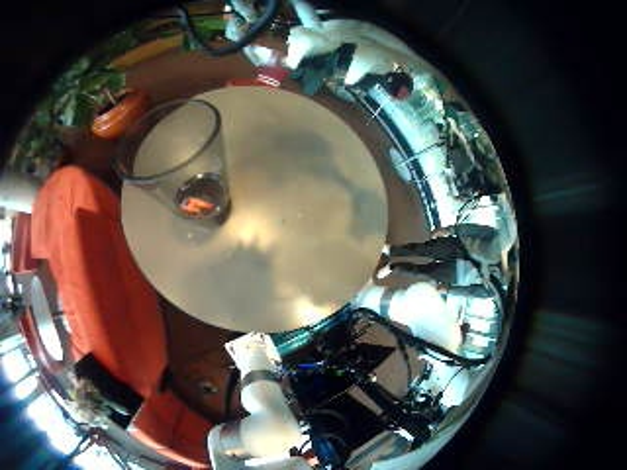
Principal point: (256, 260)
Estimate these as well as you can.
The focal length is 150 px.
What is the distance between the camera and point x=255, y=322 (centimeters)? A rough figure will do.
about 36 cm
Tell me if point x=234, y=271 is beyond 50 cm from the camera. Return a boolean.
false
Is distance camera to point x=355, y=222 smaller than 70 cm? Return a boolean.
true
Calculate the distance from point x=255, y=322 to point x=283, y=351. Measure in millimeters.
about 200 mm
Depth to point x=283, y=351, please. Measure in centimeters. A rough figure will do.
about 45 cm
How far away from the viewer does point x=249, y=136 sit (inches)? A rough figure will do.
about 14 in
